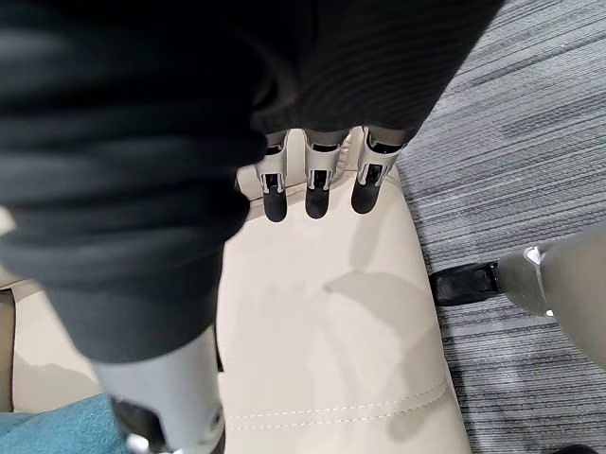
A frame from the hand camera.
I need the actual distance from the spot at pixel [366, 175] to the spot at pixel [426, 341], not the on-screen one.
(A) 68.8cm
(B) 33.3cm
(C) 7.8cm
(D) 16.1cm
D
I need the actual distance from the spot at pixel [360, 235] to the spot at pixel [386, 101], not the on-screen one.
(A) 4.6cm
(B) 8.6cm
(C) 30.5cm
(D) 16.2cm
D
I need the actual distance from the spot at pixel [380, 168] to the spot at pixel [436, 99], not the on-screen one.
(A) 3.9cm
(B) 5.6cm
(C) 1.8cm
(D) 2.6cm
B
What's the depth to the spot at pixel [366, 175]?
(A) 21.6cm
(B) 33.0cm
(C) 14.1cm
C
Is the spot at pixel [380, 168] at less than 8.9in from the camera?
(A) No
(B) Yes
B
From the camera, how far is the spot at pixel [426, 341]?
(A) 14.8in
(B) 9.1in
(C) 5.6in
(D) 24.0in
B
